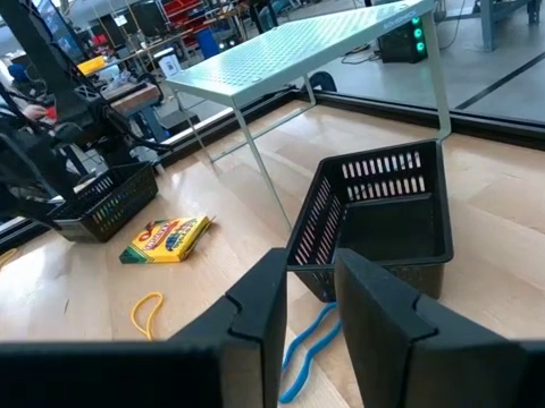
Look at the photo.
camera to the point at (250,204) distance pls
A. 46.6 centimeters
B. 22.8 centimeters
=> A
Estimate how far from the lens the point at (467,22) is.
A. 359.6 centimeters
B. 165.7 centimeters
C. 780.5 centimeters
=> A
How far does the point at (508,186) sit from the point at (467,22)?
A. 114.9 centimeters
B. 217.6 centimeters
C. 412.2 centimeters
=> C
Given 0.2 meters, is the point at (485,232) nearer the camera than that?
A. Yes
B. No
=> B
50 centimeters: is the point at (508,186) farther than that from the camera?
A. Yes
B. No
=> B
